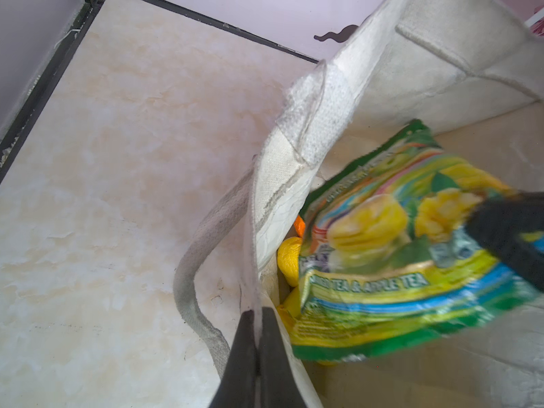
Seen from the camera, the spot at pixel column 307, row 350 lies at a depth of 5.7 inches.
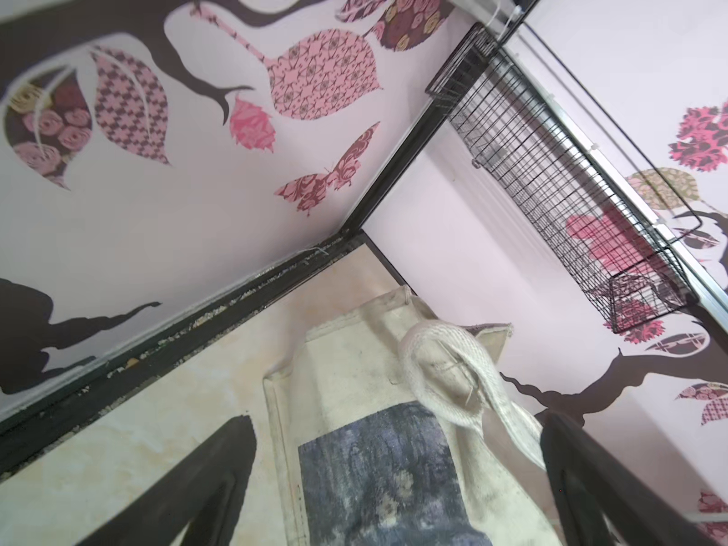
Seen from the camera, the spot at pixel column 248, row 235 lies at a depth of 17.2 inches.
